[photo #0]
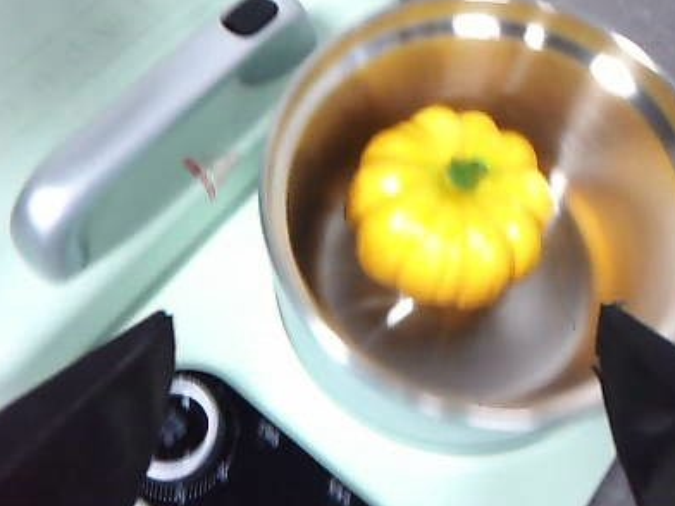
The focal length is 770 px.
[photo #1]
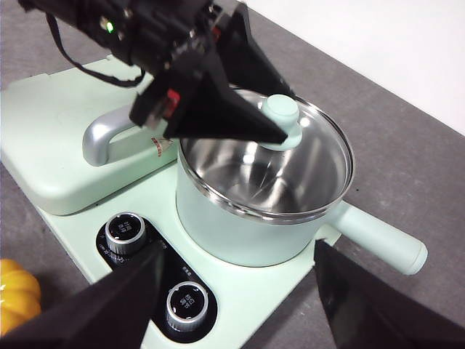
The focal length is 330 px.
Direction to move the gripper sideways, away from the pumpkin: right.
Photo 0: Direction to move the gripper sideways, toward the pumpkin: right.
